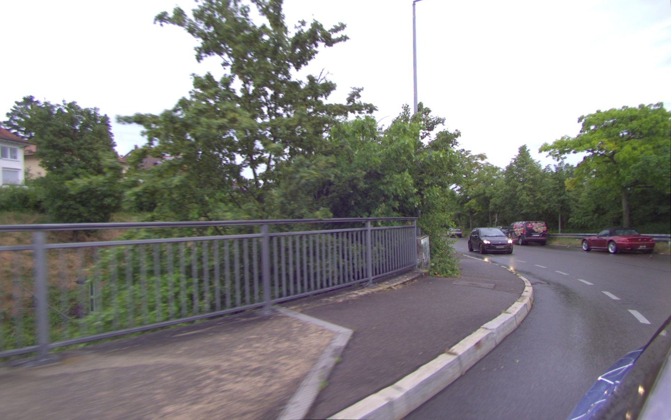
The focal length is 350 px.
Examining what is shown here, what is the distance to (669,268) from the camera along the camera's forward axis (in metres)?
11.0

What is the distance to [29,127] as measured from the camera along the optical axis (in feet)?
96.8

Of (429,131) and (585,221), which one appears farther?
(585,221)

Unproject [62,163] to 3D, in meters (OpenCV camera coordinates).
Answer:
(-22.20, -3.39, 28.72)

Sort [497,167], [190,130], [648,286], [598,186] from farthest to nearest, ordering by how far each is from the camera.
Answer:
[497,167] > [598,186] > [648,286] > [190,130]

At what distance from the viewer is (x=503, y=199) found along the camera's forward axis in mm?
35700

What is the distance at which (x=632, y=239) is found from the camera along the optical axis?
16.9 m

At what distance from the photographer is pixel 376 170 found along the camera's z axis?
8.26 meters

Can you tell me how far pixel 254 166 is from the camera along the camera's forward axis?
819cm

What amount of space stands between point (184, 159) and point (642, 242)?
20688mm

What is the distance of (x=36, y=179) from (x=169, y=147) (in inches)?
1231

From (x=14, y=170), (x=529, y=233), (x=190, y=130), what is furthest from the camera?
(x=14, y=170)

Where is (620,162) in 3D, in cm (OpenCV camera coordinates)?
(1714, -249, 2050)

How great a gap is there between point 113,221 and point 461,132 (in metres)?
10.8

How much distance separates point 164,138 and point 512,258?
49.3ft

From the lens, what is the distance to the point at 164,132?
254 inches

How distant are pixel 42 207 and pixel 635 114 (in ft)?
150

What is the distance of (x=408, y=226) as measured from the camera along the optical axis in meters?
8.58

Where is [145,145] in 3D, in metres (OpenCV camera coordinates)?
(-3.35, -1.05, 6.27)

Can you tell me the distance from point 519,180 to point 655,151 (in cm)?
1718

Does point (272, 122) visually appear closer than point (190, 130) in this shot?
No

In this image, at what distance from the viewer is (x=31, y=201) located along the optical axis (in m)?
31.4

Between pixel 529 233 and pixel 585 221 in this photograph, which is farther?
pixel 585 221
